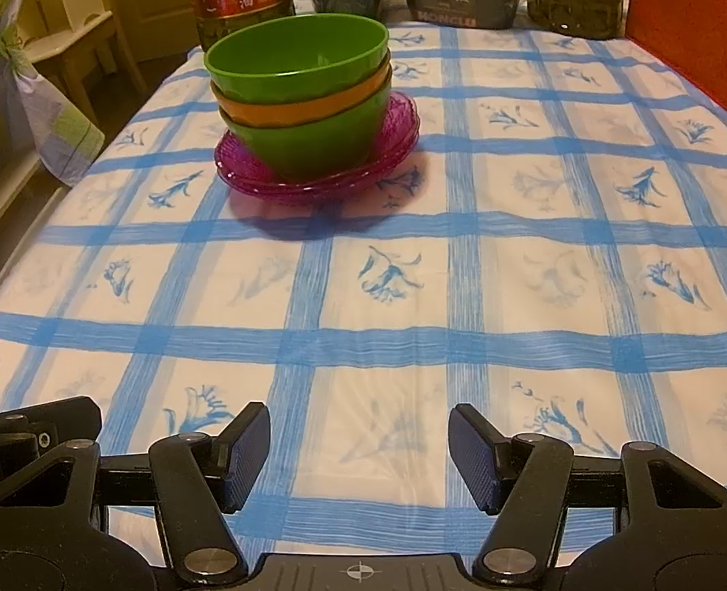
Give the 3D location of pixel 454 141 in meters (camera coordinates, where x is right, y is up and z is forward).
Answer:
(0.089, 0.151, 0.483)

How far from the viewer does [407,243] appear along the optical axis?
39.4 centimetres

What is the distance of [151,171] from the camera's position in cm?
51.6

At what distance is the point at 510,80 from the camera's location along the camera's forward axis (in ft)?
1.85

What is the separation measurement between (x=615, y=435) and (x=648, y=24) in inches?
25.21

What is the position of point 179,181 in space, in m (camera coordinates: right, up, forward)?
(-0.189, 0.117, 0.494)

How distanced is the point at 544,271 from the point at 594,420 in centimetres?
12.4

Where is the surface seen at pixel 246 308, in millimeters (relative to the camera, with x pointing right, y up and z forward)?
(-85, -10, 368)

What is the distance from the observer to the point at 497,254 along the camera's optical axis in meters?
0.37

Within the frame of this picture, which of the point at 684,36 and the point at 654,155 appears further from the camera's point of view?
the point at 684,36

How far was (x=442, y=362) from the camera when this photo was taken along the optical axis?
0.32 meters

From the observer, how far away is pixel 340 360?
33.0 centimetres

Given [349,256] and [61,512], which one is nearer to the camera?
[61,512]

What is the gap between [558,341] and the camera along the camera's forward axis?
0.32m

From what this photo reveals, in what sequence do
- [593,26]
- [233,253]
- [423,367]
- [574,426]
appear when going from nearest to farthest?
[574,426] → [423,367] → [233,253] → [593,26]

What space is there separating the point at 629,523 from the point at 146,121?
681mm

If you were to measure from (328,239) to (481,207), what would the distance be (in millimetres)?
128

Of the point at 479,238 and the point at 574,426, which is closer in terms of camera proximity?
the point at 574,426

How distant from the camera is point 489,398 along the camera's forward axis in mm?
296

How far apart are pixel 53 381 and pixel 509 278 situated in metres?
0.35

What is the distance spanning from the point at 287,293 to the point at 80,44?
1.56 metres

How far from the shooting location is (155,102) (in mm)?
644

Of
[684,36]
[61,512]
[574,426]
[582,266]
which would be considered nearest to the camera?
[61,512]
